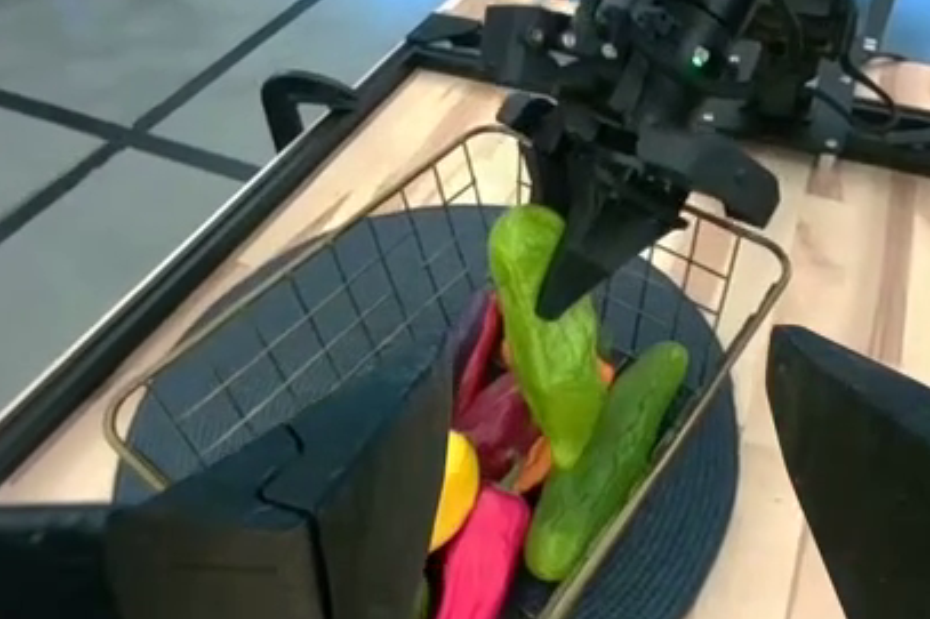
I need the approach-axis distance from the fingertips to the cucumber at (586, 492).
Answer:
About 22.6 cm.
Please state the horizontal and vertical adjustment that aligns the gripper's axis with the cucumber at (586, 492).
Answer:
Right 1.4 cm; down 20.8 cm.
